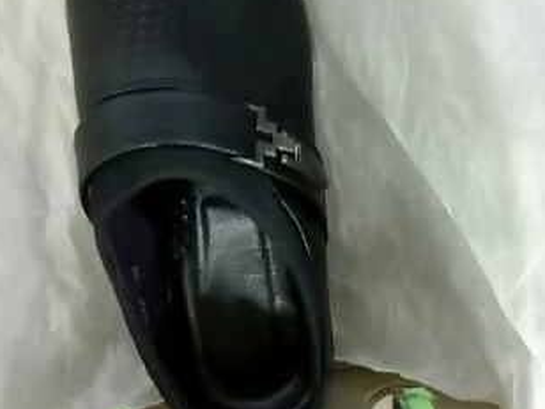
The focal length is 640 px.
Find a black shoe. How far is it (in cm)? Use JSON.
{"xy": [199, 160], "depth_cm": 19.3}
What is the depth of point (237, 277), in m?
0.218
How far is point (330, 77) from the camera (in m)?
0.261
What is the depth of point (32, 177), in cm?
27.3
